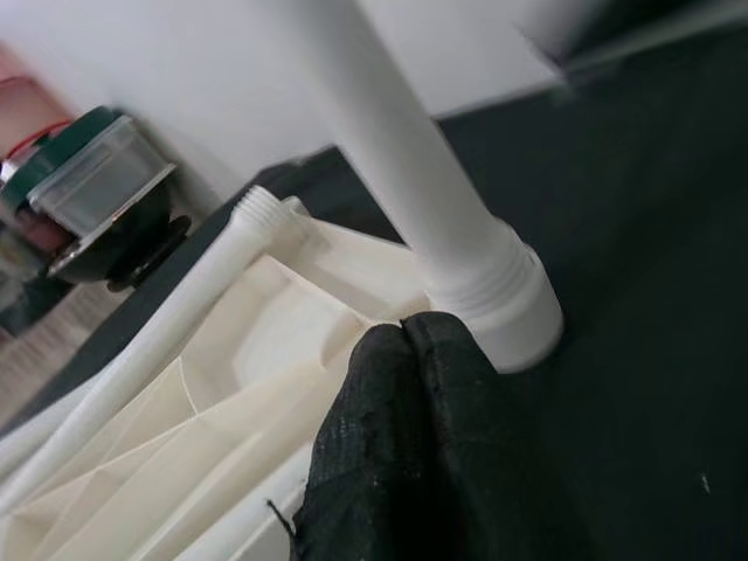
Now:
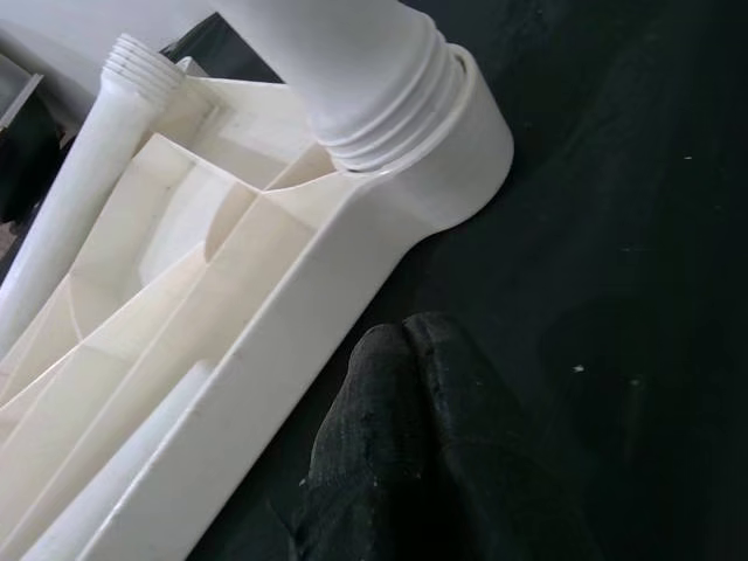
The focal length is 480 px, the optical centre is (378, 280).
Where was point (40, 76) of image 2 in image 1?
[173, 166]
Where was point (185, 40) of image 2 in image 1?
[304, 160]
